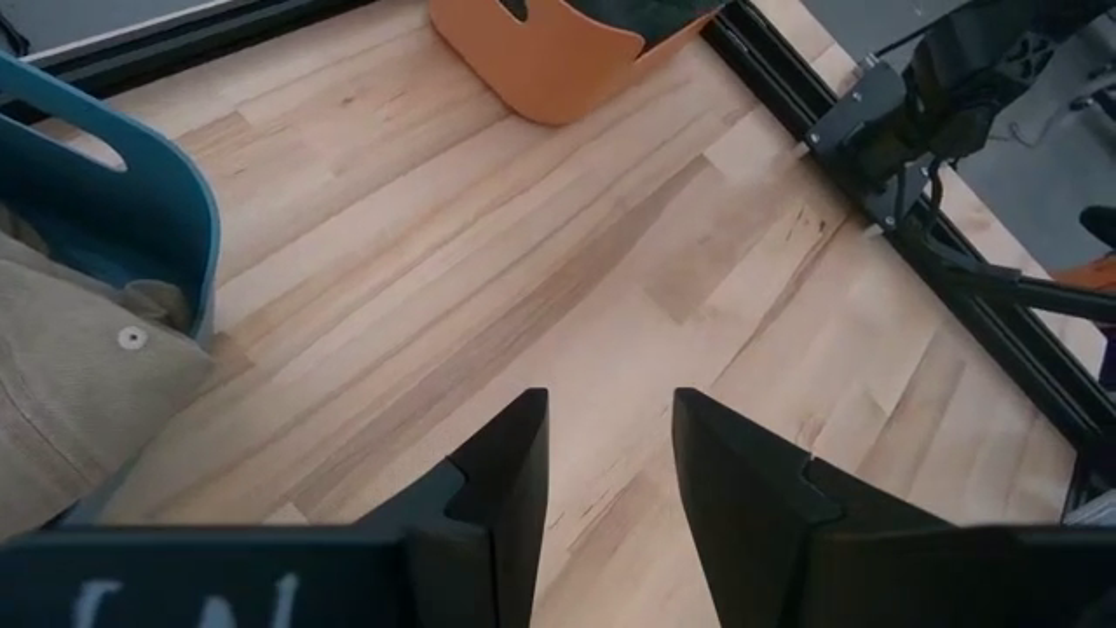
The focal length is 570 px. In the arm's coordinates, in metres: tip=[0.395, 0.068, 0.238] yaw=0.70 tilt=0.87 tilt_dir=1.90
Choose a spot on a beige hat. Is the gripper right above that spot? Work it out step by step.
Beige hat: at (70, 384)
Where the gripper would land: (412, 527)
Error right in the image ≈ -0.130 m
Error up in the image ≈ 0.029 m
Image right, in the arm's axes = (cos(yaw), sin(yaw)) = (cos(0.70), sin(0.70)) = (0.765, 0.644)
Image up, in the arm's axes = (-sin(yaw), cos(yaw)) = (-0.644, 0.765)
Move = error right · image right + error up · image up = -0.130 · (0.765, 0.644) + 0.029 · (-0.644, 0.765) = (-0.118, -0.062) m
Target = tip + move = (0.395, 0.068) + (-0.118, -0.062) = (0.277, 0.006) m
Distance to move = √((-0.118)² + (-0.062)²) = 0.133 m
Lined up (within 0.02 m)? 0.133 ≥ 0.02, so no
